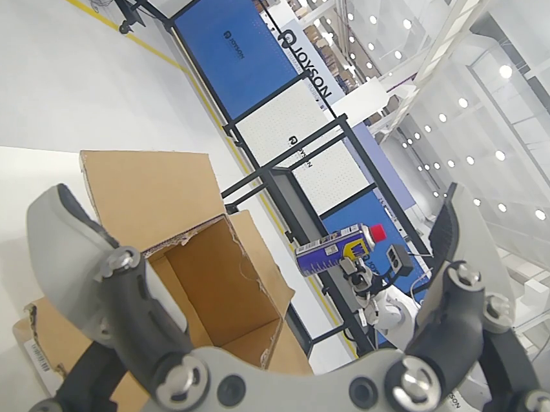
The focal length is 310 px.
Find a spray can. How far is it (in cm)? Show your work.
Pixel: (352, 242)
Endpoints: (298, 263), (384, 230)
Span in the image = sqrt((384 - 298)**2 + (263 - 230)**2) = 92 px
Actual span ~ 19.1 cm
Depth = focal length * actual span / span in the image = 310 * 19.1 / 92 = 64.4 cm
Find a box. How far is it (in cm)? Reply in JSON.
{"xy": [160, 202], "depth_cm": 39.6}
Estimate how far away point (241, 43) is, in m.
3.399
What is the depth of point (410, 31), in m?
5.605
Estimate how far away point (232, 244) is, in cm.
58.6
